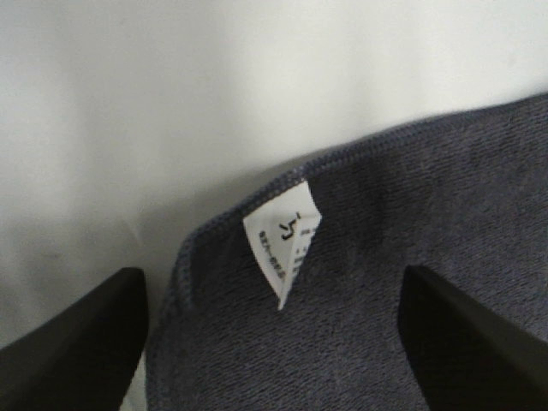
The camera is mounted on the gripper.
How far is it, along the gripper's heading, from the fingertips to the cloth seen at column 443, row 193? For the fingertips to be even with the cloth, the arm must advance 3.5 cm.
what's the in-plane offset to the cloth from the tool tip's line Aligning the claw with the cloth in the gripper's frame takes 6.0 cm right and 1.8 cm up.
